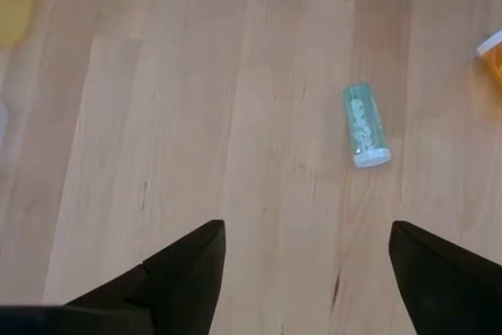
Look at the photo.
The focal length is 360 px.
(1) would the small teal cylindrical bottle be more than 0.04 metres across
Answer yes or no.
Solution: No
